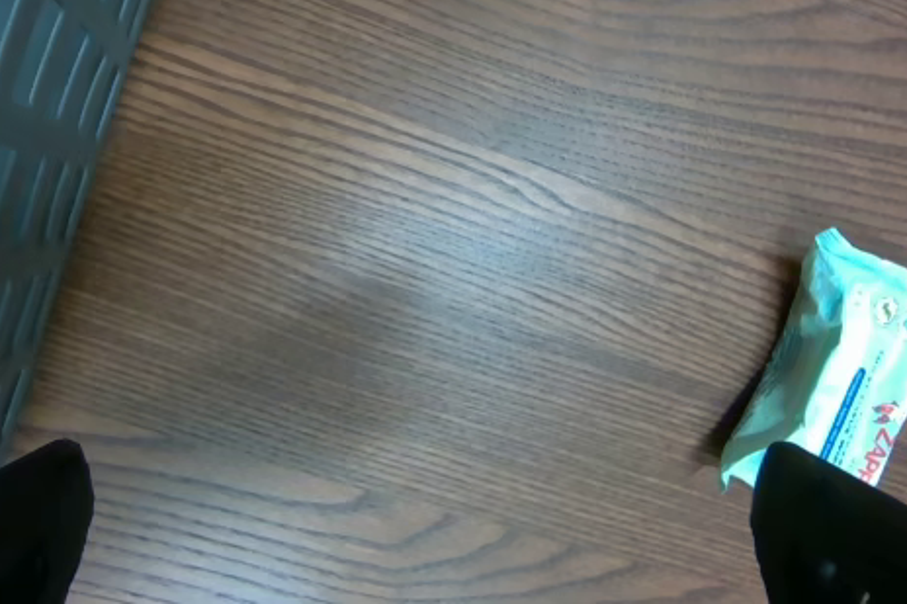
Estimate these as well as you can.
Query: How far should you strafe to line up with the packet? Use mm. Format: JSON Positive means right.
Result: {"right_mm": 198}
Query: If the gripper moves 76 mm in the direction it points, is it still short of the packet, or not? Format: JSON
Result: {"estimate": true}
